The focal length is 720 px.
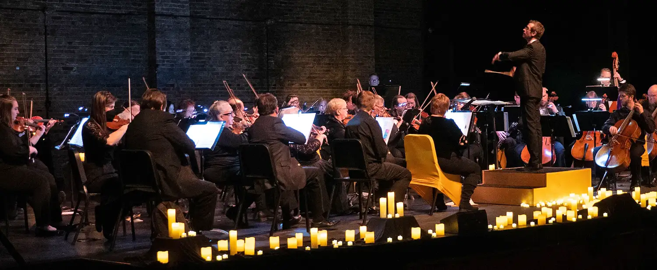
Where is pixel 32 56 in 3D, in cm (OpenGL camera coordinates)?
(-425, 113, -1033)

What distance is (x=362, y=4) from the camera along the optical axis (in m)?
13.2

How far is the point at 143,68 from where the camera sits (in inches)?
442

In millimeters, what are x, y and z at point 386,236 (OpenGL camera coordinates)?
(329, -582, -4098)

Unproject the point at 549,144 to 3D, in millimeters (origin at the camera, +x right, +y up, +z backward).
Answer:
(2942, -122, -9547)

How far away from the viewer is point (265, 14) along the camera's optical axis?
12359 millimetres

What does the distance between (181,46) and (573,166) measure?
622 cm

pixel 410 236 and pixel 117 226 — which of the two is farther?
pixel 117 226

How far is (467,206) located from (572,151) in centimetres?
339

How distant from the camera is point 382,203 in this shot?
14.1 feet

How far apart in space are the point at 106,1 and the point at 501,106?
19.8ft

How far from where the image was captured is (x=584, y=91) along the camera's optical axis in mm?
12586

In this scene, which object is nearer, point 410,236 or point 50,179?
point 410,236

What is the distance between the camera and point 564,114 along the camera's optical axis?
10.3 m

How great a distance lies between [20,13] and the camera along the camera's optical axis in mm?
10234

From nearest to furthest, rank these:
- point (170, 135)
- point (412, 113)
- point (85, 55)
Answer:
point (170, 135)
point (412, 113)
point (85, 55)

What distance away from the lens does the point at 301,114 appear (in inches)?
269

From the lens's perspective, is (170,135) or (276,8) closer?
(170,135)

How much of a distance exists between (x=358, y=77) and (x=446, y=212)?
610cm

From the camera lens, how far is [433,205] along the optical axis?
703 cm

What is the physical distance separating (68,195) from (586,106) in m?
7.84

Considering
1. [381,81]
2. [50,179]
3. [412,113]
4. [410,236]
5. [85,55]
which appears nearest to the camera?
[410,236]

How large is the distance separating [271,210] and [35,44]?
17.0ft
